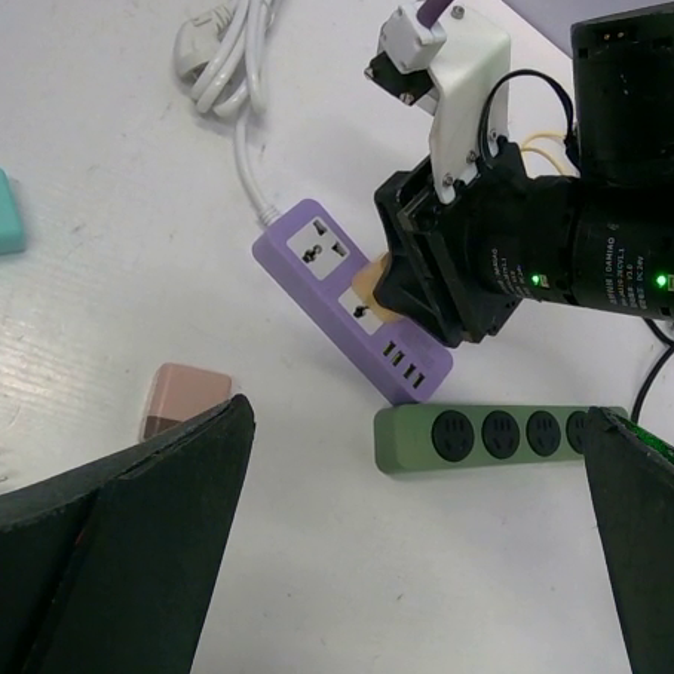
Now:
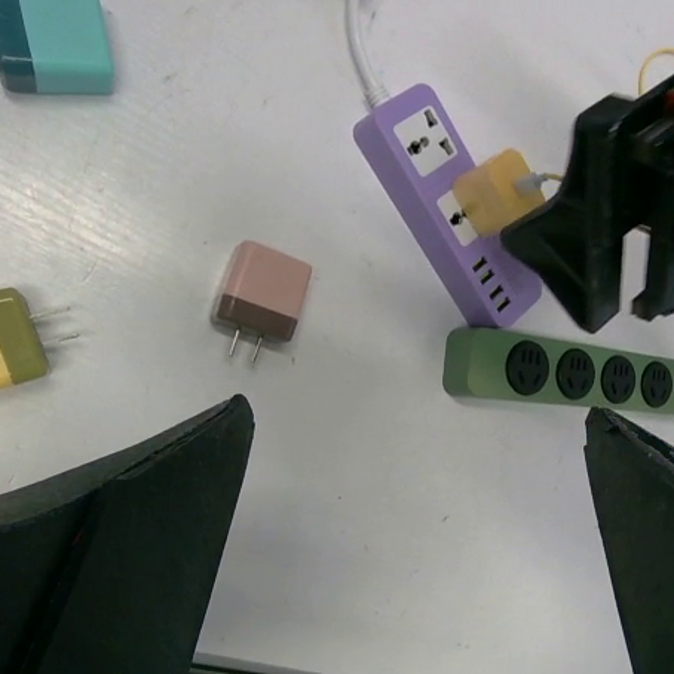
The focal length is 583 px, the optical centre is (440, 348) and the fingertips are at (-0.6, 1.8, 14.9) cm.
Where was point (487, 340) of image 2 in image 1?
[410, 416]
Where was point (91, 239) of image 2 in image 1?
[13, 385]
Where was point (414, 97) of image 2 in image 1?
[302, 211]
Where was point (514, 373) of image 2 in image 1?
[441, 442]
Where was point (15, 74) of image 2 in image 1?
out of view
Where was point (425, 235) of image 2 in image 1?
[334, 331]
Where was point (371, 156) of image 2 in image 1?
[272, 269]
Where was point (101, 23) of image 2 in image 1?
[8, 191]
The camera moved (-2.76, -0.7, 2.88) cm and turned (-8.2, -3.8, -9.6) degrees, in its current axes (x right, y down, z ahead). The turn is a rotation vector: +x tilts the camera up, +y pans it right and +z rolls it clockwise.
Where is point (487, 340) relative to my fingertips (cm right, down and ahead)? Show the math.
Same point in image 1: (410, 416)
Lens distortion: small
Without the rotation = (410, 416) rotated by (8.2, 3.8, 9.6) degrees = (445, 330)
Shift in x = 445 - 487 = -42 px
Pixels from centre = 445 - 440 = 5 px
Depth = (focal length · move right - pixels from centre · move ahead) / shift = (583 · (-2.76) - 5 · 2.88) / (-42) = (-1609.08 - 14.4) / (-42) = -1623.48 / (-42) = 38.7 cm
Right of the camera = (x - centre x) · depth / focal length = (487 - 440) · 38.7 / 583 = 3.1 cm
Down from the camera = (y - centre y) · depth / focal length = (340 - 348) · 38.7 / 583 = -0.5 cm
From the fingertips = (right, down, depth) - fingertips = (3.1, -0.5, 38.7) - (-0.6, 1.8, 14.9) = (3.7, -2.3, 23.8) cm
Between the fingers? no
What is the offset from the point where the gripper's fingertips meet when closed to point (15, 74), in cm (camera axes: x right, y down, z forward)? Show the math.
Same point in image 1: out of view, so can't triangulate
Depth by eye ≈ 25.3 cm
Right of the camera ≈ -18.7 cm
Down from the camera ≈ -12.0 cm
From the fingertips = (right, down, depth) - fingertips = (-18.7, -12.0, 25.3) - (-0.6, 1.8, 14.9) = (-18.1, -13.8, 10.4) cm
Between the fingers? no
